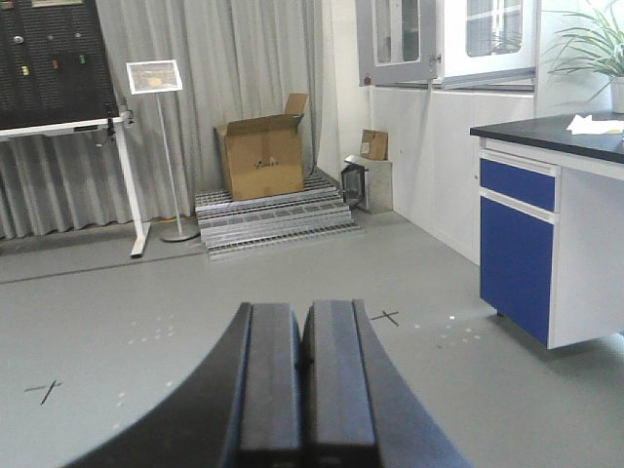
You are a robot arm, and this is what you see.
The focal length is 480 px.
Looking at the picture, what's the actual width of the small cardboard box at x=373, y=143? 7.7 inches
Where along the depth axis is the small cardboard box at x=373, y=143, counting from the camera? 130.8 inches
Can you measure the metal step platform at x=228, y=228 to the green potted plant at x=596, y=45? 81.2 inches
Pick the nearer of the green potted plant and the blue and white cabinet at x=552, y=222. The blue and white cabinet
